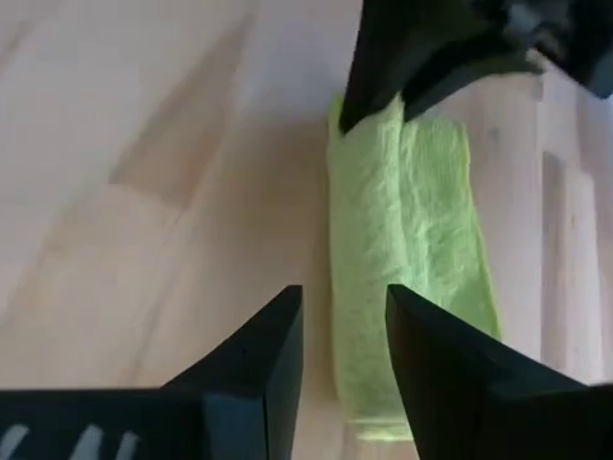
From the lens, pixel <309, 46> is about 24.3 cm away.
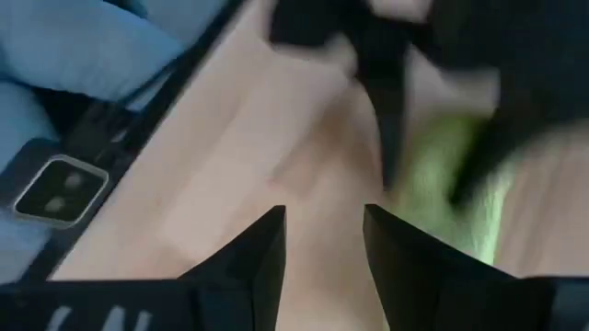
From the lens, pixel <304, 132> is about 20.4 cm away.
